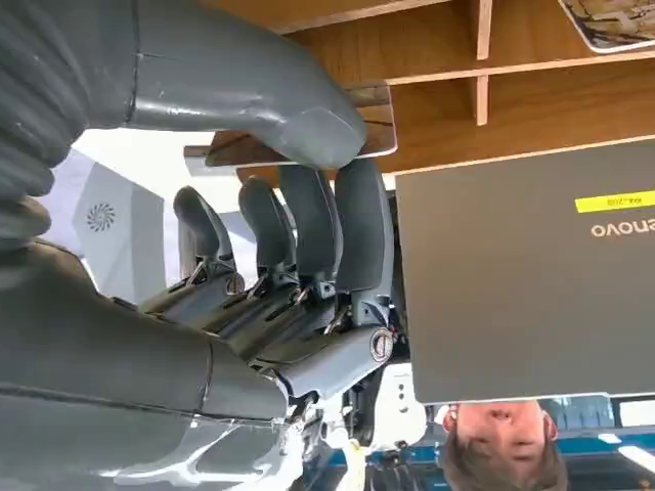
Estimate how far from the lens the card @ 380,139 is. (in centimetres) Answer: 13.6 cm
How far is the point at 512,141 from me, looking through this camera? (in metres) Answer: 0.158 m
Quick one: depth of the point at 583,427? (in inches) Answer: 188.6 in
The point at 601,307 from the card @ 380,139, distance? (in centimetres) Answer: 25.4 cm
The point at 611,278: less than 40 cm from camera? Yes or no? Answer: yes
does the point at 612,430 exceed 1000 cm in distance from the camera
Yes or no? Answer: no
